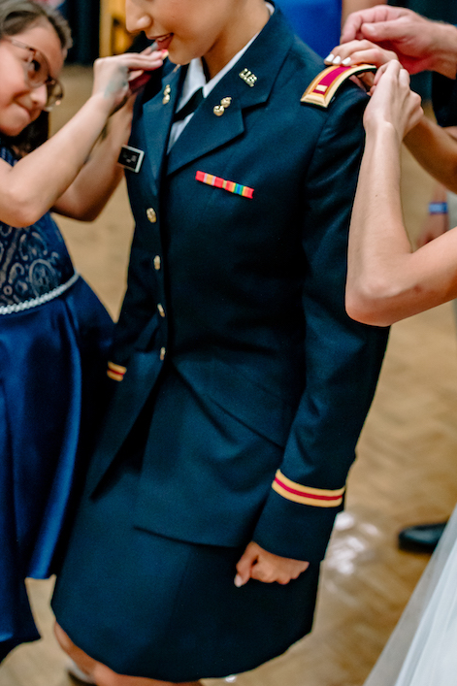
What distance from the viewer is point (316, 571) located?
5.51 ft

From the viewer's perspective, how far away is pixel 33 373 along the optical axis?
1718 mm

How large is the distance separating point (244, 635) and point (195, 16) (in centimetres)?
94

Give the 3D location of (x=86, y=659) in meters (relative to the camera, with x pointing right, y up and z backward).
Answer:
(-0.24, -0.54, -1.77)

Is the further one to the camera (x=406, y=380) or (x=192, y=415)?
(x=406, y=380)

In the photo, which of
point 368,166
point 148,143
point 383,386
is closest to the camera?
point 368,166

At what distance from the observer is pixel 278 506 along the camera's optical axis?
1.47 m

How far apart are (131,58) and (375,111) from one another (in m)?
0.48

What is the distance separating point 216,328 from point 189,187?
21 cm

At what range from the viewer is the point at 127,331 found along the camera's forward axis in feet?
5.63

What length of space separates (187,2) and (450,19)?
6.69m

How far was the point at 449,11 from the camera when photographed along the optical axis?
768 cm

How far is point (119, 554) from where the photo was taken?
5.17ft

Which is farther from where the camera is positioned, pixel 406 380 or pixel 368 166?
pixel 406 380

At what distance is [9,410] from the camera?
1703mm

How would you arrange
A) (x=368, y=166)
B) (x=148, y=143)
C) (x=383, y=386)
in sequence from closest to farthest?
(x=368, y=166) → (x=148, y=143) → (x=383, y=386)

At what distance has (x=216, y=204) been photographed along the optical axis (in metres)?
1.42

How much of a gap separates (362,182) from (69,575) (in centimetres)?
80

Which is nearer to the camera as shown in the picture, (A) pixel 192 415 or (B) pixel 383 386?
(A) pixel 192 415

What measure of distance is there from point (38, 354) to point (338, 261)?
0.60 meters

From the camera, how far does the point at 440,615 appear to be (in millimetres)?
1496

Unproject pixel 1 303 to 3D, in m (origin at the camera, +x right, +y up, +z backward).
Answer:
(-0.39, 0.07, -1.71)

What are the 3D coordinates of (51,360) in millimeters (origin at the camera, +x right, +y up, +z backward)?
(-305, -30, -1750)
